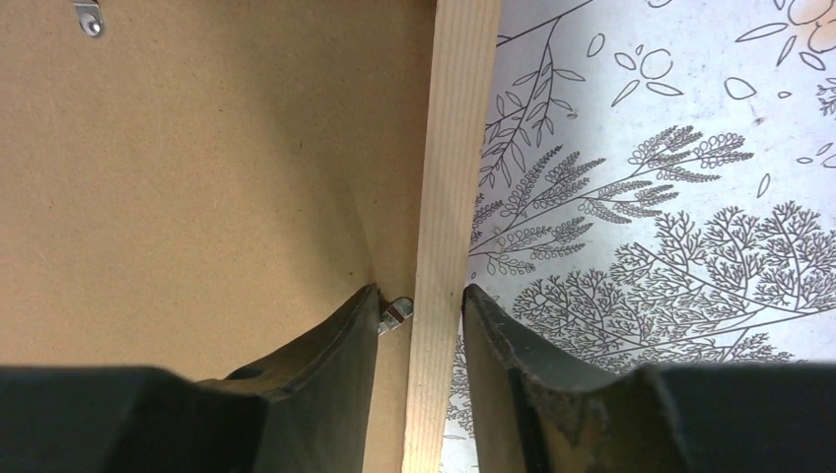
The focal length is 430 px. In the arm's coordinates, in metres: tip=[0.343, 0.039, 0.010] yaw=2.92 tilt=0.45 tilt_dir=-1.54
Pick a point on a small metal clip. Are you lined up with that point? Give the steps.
Small metal clip: at (94, 29)
Going straight down, the gripper lands at: (419, 293)
Error right in the image ≈ -0.094 m
Error up in the image ≈ 0.084 m
Image right, in the arm's axes = (cos(yaw), sin(yaw)) = (cos(2.92), sin(2.92)) = (-0.976, 0.220)
Image up, in the arm's axes = (-sin(yaw), cos(yaw)) = (-0.220, -0.976)
Move = error right * image right + error up * image up = -0.094 * (-0.976, 0.220) + 0.084 * (-0.220, -0.976) = (0.073, -0.103) m
Goal = tip + move = (0.343, 0.039) + (0.073, -0.103) = (0.416, -0.064) m
Length of the move = sqrt(0.073^2 + (-0.103)^2) = 0.126 m
Lined up (within 0.02 m)? 0.126 >= 0.02, so no
